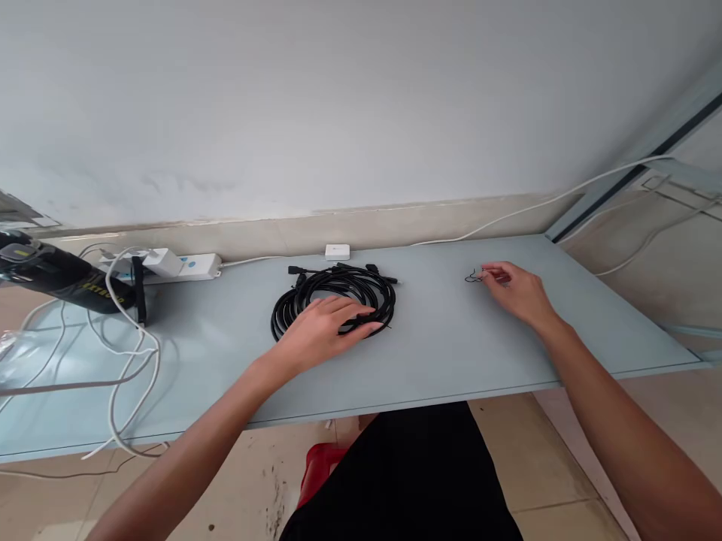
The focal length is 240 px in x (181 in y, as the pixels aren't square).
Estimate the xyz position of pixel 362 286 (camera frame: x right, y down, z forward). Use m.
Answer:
(0.003, 0.041, 0.452)

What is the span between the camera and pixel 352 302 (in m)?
0.335

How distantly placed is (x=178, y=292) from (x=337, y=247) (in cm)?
36.5

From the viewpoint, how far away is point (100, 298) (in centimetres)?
44.9

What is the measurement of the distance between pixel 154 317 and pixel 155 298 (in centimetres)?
6.2

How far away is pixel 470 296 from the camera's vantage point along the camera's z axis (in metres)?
0.456

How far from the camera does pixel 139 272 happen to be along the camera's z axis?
1.354 ft

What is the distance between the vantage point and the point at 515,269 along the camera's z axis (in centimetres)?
40.8

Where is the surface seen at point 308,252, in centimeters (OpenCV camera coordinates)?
(-12.4, -5.5, 55.0)

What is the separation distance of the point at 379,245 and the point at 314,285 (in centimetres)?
21.2

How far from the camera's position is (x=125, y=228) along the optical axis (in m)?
0.438

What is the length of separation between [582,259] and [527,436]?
754 millimetres

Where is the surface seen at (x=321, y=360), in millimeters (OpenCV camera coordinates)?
(-50, 150, 297)

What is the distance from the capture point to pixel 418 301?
43.7cm

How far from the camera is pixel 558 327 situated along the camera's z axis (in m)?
0.349

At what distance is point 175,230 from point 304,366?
42.2cm

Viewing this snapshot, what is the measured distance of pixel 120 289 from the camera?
1.479ft

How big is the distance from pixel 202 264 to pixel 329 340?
37.7 centimetres
